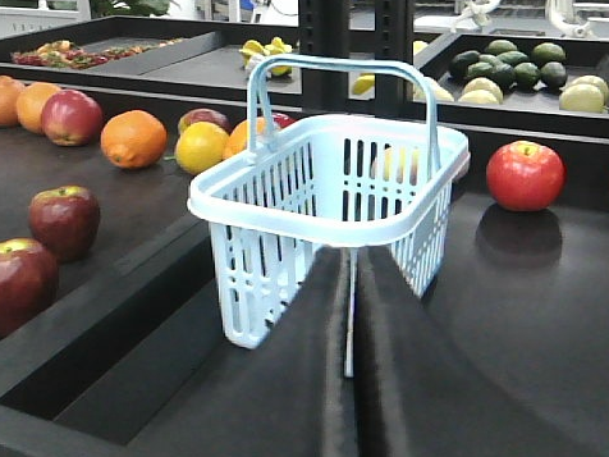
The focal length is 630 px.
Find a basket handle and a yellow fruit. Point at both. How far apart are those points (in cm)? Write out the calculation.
Basket handle: pixel (256, 96), depth ~ 60.9 cm
Yellow fruit: pixel (202, 142), depth ~ 93.5 cm
Gap in the image plane ~ 13.8 cm
Depth gap = 93.5 - 60.9 = 32.6 cm
Straight-line distance = sqrt(gap in the image plane**2 + depth gap**2) = sqrt(13.8**2 + 32.6**2) = 35.4 cm
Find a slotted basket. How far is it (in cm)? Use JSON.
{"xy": [321, 181], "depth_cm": 74.6}
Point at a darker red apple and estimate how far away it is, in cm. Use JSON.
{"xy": [12, 275], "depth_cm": 56.7}
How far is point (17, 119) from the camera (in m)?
1.219
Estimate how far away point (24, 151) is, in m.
1.082
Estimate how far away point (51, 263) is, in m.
0.607
